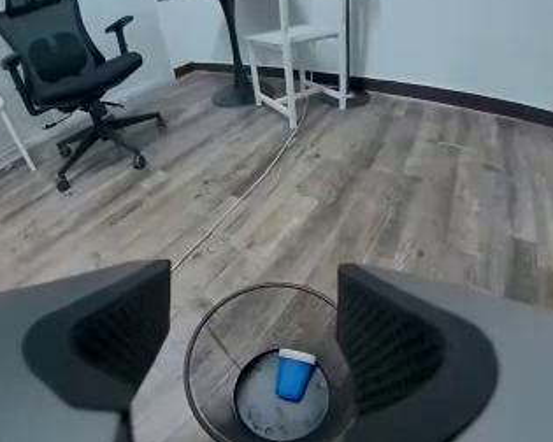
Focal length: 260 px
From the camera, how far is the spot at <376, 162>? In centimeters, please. 97.7 cm.
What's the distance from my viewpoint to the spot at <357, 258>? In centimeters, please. Maybe 71.7 cm.
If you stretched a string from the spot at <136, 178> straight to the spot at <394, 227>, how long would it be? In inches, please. approx 39.0 in
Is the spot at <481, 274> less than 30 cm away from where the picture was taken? Nope
